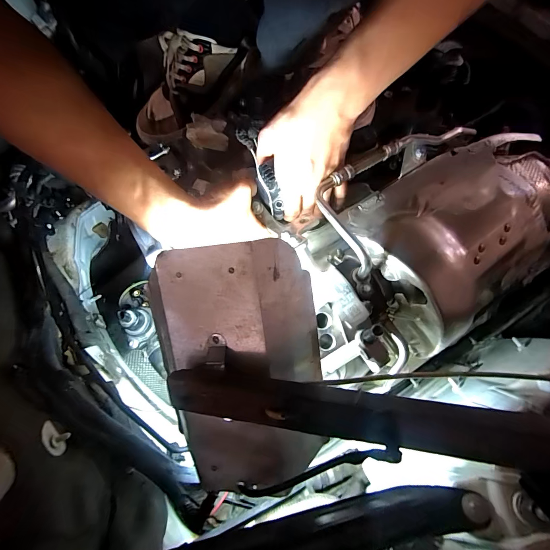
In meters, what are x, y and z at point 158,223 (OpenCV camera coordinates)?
(-0.114, -0.051, 0.296)

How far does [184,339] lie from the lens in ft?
0.886

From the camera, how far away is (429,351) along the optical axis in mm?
327

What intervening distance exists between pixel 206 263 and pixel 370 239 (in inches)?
6.43

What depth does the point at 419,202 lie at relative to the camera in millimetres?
330

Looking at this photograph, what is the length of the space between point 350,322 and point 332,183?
0.472ft

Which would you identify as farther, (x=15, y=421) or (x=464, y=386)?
(x=464, y=386)

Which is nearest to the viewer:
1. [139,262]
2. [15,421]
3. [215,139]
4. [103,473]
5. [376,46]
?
[376,46]

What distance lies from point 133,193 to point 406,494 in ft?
1.192

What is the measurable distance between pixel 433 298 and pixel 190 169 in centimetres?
33.9

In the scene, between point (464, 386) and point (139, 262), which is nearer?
point (464, 386)

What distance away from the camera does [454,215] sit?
1.058ft

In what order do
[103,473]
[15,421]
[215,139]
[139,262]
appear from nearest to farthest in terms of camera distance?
[15,421] < [103,473] < [215,139] < [139,262]

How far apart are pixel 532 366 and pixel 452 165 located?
25.9 centimetres

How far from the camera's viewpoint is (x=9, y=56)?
0.212m

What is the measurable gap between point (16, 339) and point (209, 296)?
0.277 meters

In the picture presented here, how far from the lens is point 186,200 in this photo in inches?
11.18

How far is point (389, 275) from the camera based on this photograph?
29.8 centimetres

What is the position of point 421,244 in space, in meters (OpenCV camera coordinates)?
(0.142, -0.029, 0.294)

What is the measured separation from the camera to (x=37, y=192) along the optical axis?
56.7 centimetres

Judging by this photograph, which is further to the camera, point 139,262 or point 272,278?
point 139,262

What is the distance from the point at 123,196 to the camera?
0.883 ft

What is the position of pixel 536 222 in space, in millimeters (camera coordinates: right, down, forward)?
(295, -59, 341)
